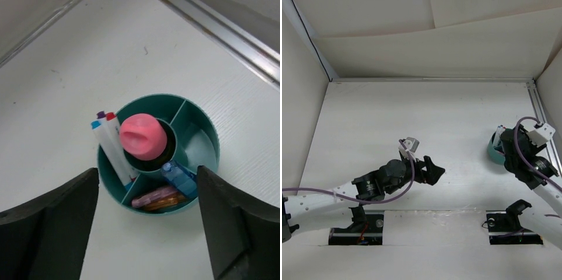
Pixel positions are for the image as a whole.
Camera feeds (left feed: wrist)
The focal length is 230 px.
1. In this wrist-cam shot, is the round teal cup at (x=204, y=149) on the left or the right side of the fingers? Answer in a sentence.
I'm going with right.
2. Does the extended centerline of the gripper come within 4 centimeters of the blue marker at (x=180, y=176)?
no
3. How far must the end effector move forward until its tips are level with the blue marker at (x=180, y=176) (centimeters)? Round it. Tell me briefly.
4 centimeters.
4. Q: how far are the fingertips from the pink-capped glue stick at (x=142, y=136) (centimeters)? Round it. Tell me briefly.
Roughly 7 centimeters.
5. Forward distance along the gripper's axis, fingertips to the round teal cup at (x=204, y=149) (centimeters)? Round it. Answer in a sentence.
It's 12 centimeters.
